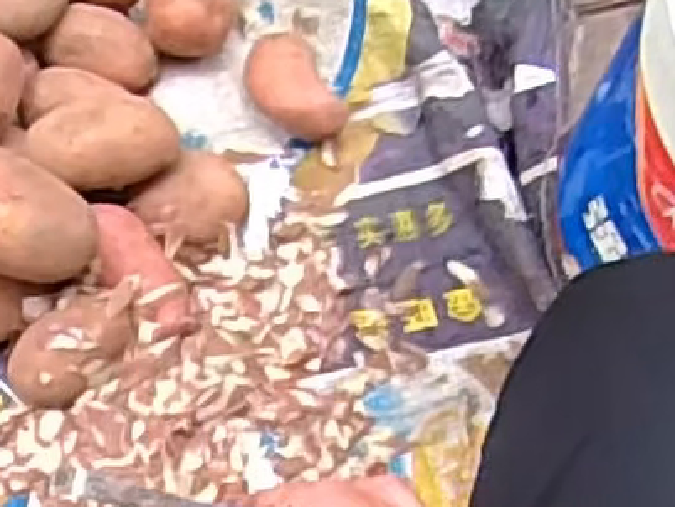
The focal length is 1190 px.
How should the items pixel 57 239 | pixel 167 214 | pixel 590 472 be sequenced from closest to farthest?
1. pixel 590 472
2. pixel 57 239
3. pixel 167 214

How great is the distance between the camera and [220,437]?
0.840 meters

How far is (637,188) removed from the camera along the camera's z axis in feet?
2.390

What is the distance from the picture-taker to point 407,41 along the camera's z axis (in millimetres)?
949

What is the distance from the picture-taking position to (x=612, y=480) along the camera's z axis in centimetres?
48.5

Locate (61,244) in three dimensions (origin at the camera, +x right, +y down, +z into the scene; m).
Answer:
(-0.185, -0.007, 0.790)

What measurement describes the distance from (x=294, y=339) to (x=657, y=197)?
28.9 cm

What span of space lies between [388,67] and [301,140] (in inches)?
3.44

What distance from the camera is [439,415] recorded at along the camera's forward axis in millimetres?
871

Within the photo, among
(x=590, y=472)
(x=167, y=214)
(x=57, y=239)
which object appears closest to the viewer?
(x=590, y=472)

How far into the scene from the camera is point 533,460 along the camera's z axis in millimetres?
518

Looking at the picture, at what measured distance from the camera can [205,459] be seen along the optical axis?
83.1cm

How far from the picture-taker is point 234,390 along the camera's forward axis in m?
0.852

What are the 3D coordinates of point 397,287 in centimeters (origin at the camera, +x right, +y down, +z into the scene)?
(4.4, 2.6, 90.9)

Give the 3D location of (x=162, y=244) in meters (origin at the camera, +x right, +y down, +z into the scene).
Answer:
(-0.129, -0.007, 0.871)

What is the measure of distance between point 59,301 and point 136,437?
0.112m

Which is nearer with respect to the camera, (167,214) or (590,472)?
(590,472)

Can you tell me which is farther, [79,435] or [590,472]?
[79,435]

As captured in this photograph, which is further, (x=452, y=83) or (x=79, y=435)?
(x=452, y=83)

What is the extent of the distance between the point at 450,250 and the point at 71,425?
31.5 centimetres

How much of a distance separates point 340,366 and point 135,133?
0.735 feet

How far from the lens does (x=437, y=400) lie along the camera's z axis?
87.5 cm

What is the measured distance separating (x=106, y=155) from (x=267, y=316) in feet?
0.551
